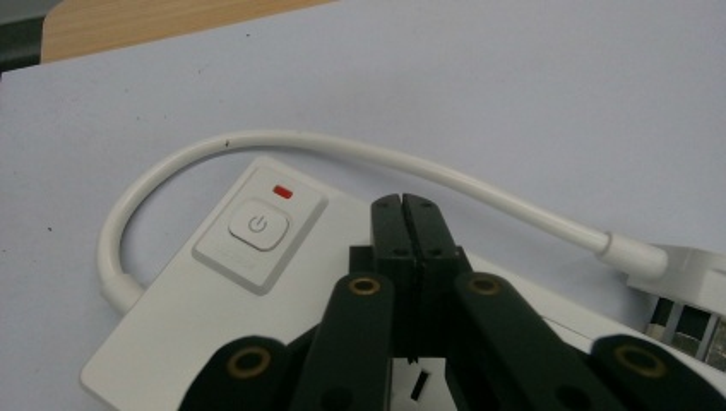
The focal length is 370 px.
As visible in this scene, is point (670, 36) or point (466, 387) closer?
point (466, 387)

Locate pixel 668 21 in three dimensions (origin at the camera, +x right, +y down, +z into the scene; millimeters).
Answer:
(172, -104, 208)

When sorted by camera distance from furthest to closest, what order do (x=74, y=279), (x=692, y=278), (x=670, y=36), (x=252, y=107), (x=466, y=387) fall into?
(x=670, y=36) → (x=252, y=107) → (x=74, y=279) → (x=692, y=278) → (x=466, y=387)

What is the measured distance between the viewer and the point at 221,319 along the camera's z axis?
108mm

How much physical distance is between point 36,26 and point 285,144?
4.731 ft

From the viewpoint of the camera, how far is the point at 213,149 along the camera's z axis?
160 mm

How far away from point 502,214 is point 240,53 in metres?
0.154

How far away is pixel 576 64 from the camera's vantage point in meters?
0.192

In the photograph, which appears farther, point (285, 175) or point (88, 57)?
point (88, 57)

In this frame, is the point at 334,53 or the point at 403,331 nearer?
the point at 403,331

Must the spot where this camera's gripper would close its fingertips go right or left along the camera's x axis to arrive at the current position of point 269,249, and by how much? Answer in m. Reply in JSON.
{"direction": "left", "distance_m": 0.039}

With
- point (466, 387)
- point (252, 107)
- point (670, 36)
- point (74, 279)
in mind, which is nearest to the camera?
point (466, 387)

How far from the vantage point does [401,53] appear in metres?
0.195

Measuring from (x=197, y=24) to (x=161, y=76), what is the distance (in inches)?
2.85

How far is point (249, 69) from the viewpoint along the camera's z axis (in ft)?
0.623

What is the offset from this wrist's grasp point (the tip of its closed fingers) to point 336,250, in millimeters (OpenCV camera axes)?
(-18, 7, 4)

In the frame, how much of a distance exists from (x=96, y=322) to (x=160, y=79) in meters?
0.119

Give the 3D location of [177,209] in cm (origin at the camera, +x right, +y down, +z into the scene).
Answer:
(-7.6, 0.2, 15.2)

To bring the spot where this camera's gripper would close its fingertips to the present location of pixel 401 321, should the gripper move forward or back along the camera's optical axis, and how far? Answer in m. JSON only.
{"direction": "back", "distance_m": 0.035}

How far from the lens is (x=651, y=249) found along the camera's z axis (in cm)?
11.8

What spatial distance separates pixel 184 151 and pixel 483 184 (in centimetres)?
12.3

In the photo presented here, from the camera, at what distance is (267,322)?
107 millimetres

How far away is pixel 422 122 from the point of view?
174mm

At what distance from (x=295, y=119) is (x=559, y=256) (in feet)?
0.417

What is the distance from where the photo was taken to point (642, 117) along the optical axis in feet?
0.577

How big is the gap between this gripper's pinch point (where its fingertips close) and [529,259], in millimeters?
63

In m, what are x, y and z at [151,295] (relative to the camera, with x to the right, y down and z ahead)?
(-0.063, 0.027, 0.110)
